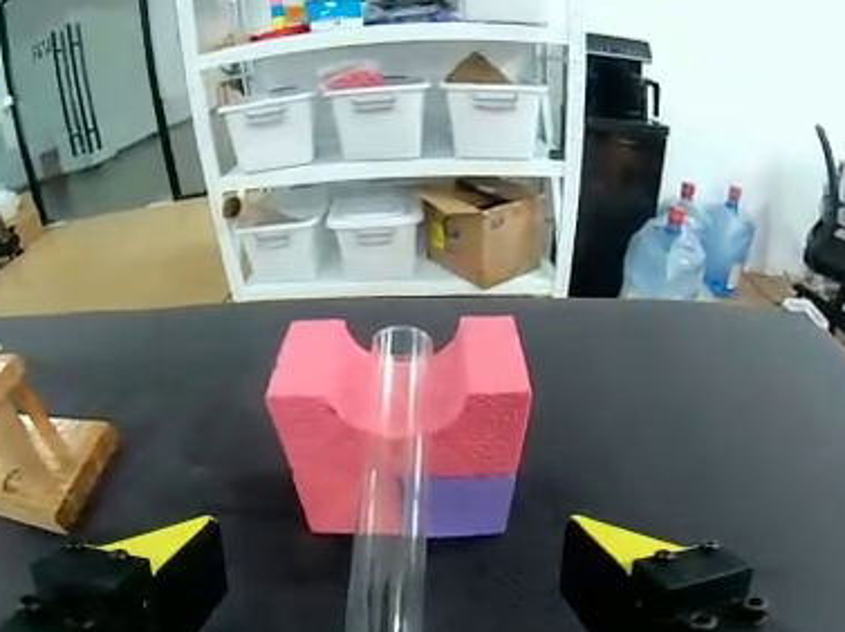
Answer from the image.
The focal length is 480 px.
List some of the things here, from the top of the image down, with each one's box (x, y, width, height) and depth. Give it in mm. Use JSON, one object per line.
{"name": "white plastic bin", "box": [323, 81, 107, 80], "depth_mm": 1232}
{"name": "white plastic bin", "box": [442, 83, 105, 76], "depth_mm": 1200}
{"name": "white plastic bin", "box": [217, 90, 99, 83], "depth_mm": 1270}
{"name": "cardboard box", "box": [421, 179, 126, 110], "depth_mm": 1393}
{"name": "blue water jug", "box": [704, 186, 51, 112], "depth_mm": 1509}
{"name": "white plastic bin", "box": [327, 188, 94, 92], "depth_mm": 1456}
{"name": "white plastic bin", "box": [233, 188, 96, 94], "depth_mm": 1542}
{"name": "cardboard box", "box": [9, 190, 38, 61], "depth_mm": 2898}
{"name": "blue water jug", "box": [623, 204, 83, 96], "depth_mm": 1278}
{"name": "pink foam block", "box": [267, 316, 264, 217], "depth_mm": 140}
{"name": "purple foam block", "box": [428, 475, 88, 63], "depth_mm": 171}

